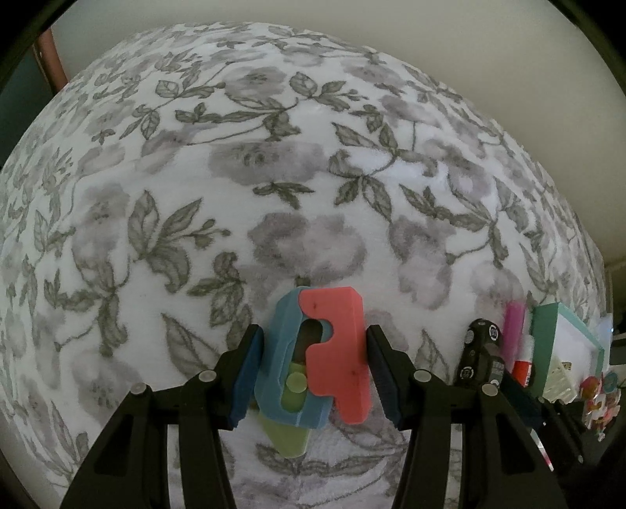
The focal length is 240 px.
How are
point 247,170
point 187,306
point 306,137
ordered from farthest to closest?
1. point 306,137
2. point 247,170
3. point 187,306

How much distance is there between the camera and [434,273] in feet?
0.485

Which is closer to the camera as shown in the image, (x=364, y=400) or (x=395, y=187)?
(x=364, y=400)

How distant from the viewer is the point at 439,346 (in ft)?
0.446

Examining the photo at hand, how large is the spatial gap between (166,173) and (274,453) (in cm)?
19.1

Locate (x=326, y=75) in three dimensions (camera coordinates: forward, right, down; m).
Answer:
(0.192, 0.015, -0.203)

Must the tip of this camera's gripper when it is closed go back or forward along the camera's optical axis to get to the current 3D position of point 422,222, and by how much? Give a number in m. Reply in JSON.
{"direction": "forward", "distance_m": 0.026}

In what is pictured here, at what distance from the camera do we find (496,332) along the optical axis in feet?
0.425

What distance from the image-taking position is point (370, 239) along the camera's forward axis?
147 mm

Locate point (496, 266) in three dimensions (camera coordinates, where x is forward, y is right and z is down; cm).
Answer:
(15.9, 15.4, -0.2)

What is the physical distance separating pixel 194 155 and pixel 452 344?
21.8 centimetres

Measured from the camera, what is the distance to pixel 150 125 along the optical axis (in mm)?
151

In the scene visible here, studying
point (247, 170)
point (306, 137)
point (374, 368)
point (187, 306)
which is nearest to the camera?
point (374, 368)

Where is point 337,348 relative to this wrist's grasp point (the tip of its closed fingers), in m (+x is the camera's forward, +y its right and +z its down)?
(-0.026, 0.012, 0.001)

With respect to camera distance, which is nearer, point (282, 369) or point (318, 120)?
point (282, 369)

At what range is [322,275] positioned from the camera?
0.450ft

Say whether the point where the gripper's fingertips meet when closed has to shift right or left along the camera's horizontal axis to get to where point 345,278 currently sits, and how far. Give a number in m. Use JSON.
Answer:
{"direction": "right", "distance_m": 0.019}

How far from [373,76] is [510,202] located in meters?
0.201

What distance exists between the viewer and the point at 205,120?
15.7 cm

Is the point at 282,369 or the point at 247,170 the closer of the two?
the point at 282,369

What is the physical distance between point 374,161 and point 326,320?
114 mm

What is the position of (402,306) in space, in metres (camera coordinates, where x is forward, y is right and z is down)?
(0.139, 0.055, 0.023)

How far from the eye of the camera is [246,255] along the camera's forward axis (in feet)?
0.439

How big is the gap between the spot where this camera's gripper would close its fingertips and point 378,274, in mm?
53

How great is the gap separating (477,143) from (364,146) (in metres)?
0.158

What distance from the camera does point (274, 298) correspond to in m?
0.130

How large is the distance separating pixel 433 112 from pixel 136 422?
0.330 m
